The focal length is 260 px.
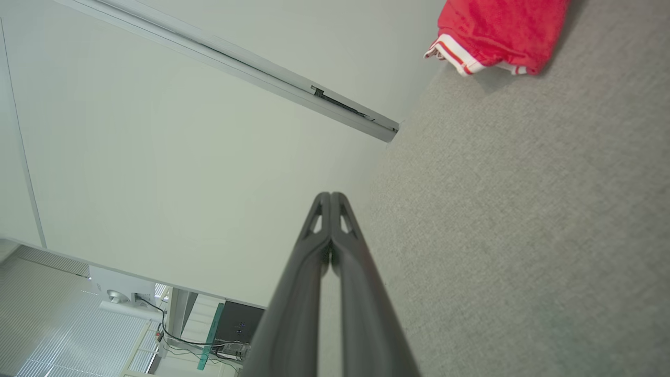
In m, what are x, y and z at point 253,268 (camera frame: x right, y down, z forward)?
(-0.336, 0.348, 1.065)

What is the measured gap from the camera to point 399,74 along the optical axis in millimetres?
633

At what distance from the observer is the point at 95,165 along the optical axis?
78.6 centimetres

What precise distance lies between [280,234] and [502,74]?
0.851 meters

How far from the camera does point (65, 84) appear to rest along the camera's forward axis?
648 millimetres

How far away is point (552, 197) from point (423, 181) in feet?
0.436

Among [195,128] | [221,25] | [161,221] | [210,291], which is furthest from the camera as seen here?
[210,291]

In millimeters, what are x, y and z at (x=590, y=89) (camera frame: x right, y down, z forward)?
(159, -59, 153)

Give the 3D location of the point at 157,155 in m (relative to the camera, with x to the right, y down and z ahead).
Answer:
(-0.532, -0.087, 0.765)

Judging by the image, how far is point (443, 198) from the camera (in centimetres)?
23.8

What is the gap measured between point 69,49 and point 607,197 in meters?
0.988

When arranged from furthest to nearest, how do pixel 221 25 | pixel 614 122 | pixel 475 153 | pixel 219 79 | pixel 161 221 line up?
pixel 161 221 > pixel 219 79 > pixel 221 25 > pixel 475 153 > pixel 614 122

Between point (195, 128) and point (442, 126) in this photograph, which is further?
point (195, 128)

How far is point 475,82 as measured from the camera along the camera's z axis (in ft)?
0.855

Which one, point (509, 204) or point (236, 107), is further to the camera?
point (236, 107)

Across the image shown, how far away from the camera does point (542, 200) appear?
0.157 metres

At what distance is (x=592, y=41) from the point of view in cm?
16.1

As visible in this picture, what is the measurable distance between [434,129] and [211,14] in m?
0.562

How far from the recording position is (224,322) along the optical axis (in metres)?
1.958

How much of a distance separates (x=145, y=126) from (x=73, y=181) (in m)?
0.387

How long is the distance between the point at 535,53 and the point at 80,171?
114.6 cm

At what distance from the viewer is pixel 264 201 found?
860mm

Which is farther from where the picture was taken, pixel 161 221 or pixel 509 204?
pixel 161 221
